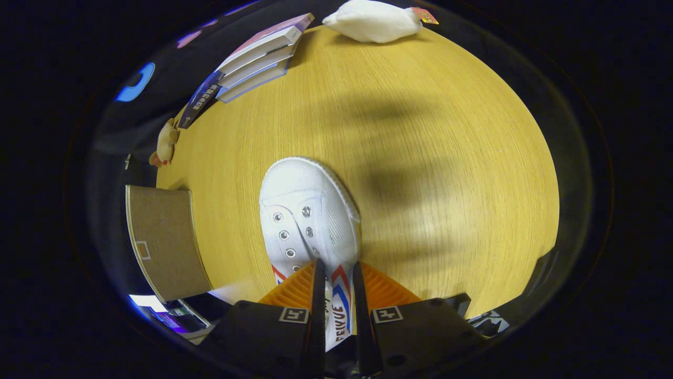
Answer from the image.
**Question:** Say how far the wooden table at pixel (420, 131) is from point (488, 183).
A) 9cm
B) 7cm
**Answer:** A) 9cm

**Question:** Guess how far point (371, 112) is from the lens.
A) 17cm
B) 9cm
C) 5cm
D) 31cm
**Answer:** A) 17cm

**Question:** Which of the wooden table at pixel (420, 131) and point (304, 151) is the camera farther from?
A) the wooden table at pixel (420, 131)
B) point (304, 151)
**Answer:** B) point (304, 151)

**Question:** Which one is closer up, point (232, 221) or point (394, 131)?
A) point (394, 131)
B) point (232, 221)
**Answer:** A) point (394, 131)

**Question:** Compared with point (307, 90), is point (488, 183) farther from the camera?
A) Yes
B) No
**Answer:** B) No

**Question:** depth from camera for point (373, 253)
A) 16cm
B) 11cm
**Answer:** A) 16cm

